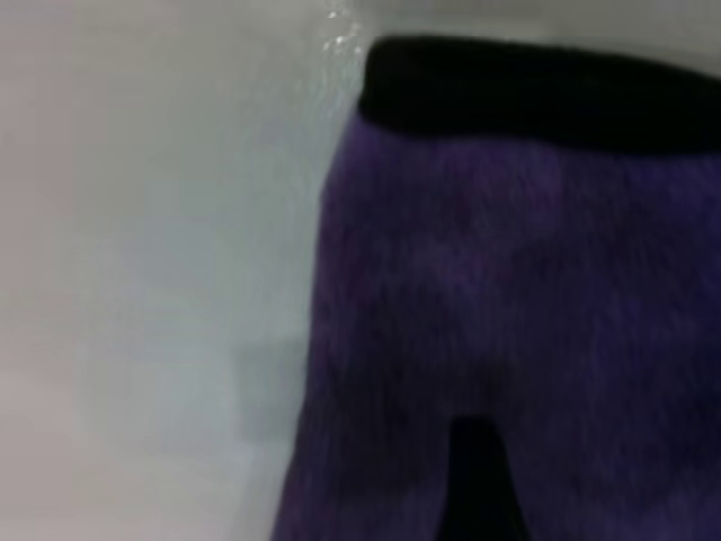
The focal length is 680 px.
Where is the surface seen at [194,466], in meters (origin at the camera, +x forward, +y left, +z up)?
(0.150, 0.035, -0.041)

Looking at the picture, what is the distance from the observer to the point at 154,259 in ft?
0.445

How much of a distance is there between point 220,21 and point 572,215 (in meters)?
0.072

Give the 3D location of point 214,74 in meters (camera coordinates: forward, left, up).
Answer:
(0.125, 0.025, 0.037)

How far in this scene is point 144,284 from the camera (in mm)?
137

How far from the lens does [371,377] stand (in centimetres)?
13.3

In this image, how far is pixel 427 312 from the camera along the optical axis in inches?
5.10

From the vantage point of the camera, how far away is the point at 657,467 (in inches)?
5.29

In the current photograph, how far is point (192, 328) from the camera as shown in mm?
140

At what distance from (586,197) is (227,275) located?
70 millimetres

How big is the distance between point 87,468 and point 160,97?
8.2 cm

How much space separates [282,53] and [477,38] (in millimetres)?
35

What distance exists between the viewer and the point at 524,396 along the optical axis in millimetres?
133

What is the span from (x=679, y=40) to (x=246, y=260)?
0.088 meters

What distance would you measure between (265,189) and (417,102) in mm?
33

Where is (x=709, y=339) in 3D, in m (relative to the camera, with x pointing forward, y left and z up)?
(0.129, -0.066, -0.012)

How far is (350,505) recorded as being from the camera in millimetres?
140

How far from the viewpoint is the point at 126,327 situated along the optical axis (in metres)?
0.140
